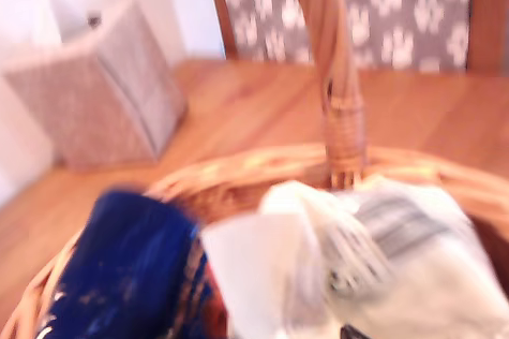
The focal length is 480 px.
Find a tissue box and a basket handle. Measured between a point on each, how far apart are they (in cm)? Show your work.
Tissue box: pixel (102, 92), depth ≈ 42.8 cm
Basket handle: pixel (322, 1), depth ≈ 14.2 cm
Gap across the image ≈ 15.8 cm
Depth gap = 42.8 - 14.2 = 28.6 cm
Total distance = √(gap across the image² + depth gap²) = √(15.8² + 28.6²) = 32.7 cm
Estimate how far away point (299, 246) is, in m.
0.117
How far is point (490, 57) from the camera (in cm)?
39.1
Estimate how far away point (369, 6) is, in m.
0.435
